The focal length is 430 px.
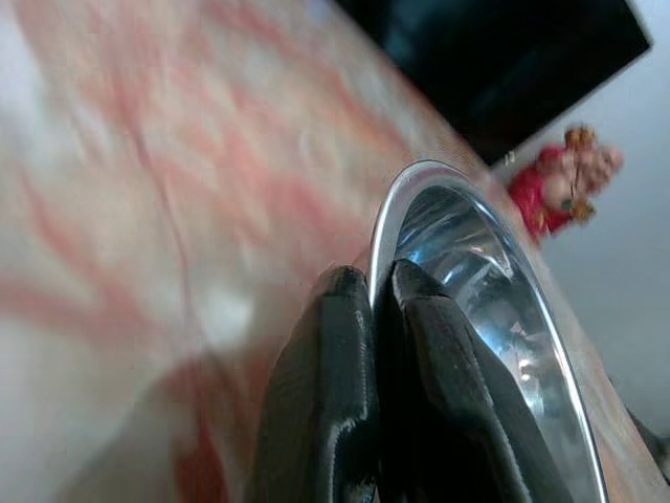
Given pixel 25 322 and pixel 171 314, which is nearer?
pixel 25 322

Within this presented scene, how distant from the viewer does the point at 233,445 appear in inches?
4.84

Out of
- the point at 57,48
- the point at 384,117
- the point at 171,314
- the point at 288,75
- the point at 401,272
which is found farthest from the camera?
the point at 384,117

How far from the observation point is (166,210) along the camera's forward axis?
0.159 m

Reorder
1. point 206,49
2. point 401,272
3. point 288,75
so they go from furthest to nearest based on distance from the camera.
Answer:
point 288,75 > point 206,49 > point 401,272

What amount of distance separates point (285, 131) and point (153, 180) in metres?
0.127

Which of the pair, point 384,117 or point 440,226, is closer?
point 440,226

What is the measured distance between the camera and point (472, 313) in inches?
7.43

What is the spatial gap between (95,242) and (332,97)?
0.305 m

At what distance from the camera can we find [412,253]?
16.3cm

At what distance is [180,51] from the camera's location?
9.16 inches

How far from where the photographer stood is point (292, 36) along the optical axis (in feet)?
1.362

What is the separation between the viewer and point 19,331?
0.329 feet

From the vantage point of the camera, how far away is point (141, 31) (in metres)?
0.215

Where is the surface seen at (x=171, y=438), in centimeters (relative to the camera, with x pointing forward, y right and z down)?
(11.1, -4.4, 4.9)

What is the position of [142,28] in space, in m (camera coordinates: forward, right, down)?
(0.217, -0.102, -0.115)

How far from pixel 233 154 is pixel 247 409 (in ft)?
0.425

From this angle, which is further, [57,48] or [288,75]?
[288,75]

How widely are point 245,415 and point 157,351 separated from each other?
3.4 centimetres

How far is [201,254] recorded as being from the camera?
0.159 m

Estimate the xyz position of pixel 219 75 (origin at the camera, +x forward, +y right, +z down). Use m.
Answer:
(0.250, -0.071, -0.104)

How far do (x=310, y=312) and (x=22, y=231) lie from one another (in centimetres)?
9.4

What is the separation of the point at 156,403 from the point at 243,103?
190 millimetres
